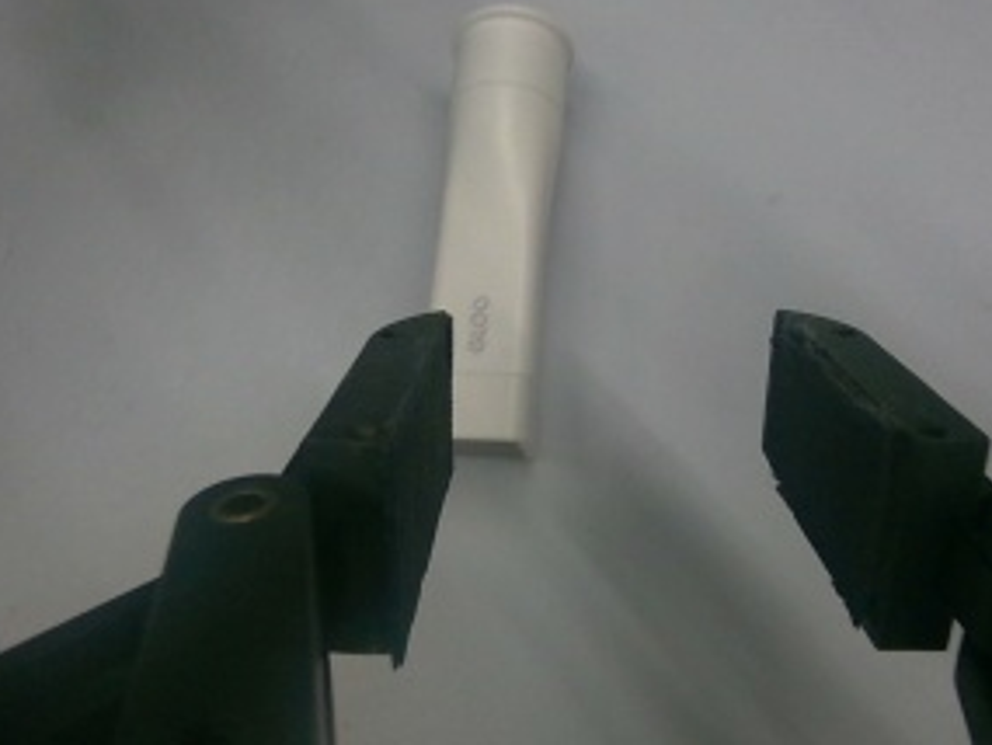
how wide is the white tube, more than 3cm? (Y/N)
N
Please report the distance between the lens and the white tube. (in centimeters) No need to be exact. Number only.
15
